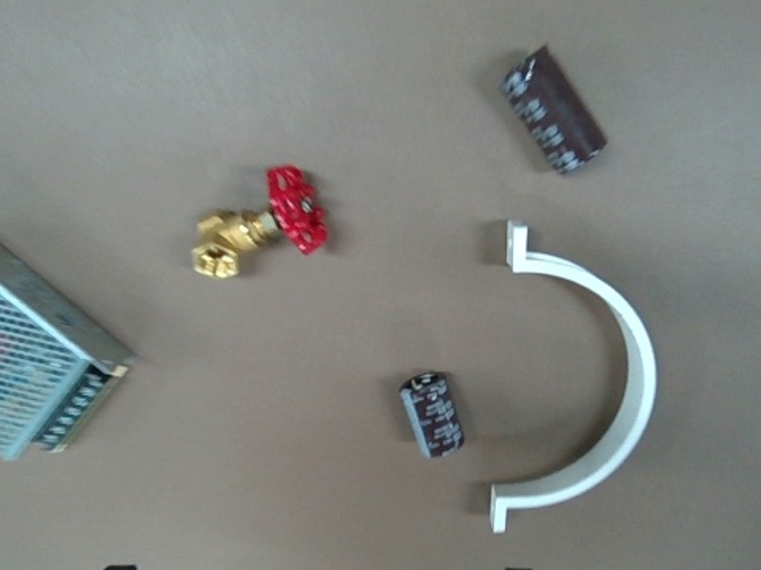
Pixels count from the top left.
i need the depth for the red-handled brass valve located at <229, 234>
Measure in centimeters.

34.8 centimeters

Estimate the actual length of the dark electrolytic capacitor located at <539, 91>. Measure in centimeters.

6.0 centimeters

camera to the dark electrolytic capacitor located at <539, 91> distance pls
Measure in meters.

0.318 meters

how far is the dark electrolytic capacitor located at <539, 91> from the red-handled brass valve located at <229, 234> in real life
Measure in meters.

0.183 meters

